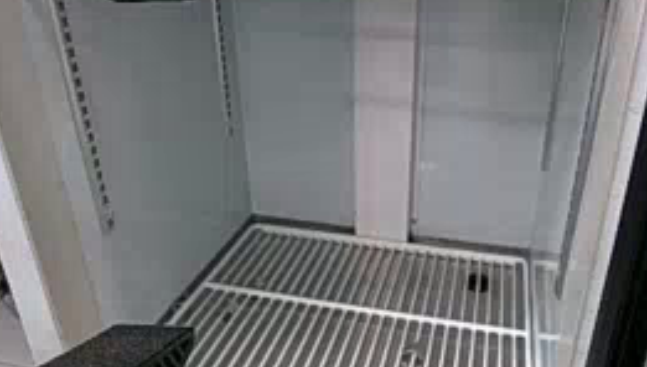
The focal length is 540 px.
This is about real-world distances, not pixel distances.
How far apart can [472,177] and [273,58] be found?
34.6 centimetres

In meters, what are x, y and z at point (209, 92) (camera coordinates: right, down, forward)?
(-0.157, -0.128, 0.781)

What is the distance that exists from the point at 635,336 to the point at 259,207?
2.322 feet

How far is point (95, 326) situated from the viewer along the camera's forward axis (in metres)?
0.614

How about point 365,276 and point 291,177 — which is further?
point 291,177

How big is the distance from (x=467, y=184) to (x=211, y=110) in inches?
15.38

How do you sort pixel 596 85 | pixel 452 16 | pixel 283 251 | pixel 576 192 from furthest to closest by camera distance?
pixel 283 251, pixel 452 16, pixel 576 192, pixel 596 85

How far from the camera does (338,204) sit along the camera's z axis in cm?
89.4

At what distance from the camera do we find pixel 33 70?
496mm

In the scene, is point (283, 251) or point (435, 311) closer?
point (435, 311)

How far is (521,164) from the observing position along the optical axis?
76.3cm

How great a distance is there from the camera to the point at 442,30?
2.328ft

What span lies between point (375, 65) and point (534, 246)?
347mm

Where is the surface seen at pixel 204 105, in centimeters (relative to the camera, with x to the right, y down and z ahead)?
(-16.1, -10.9, 77.0)

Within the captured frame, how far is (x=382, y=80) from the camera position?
2.482 ft

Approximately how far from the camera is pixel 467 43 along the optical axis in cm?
70.7

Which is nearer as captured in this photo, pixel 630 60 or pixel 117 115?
pixel 630 60

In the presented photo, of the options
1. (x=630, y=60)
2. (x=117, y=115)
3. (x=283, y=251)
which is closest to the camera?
(x=630, y=60)

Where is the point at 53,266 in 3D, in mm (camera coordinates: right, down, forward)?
(-251, 77, 549)

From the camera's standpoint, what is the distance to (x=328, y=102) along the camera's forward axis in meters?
0.814

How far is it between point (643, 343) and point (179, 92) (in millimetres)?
589

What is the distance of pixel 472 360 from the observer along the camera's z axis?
640 mm

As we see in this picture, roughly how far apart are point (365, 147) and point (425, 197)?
0.123 meters
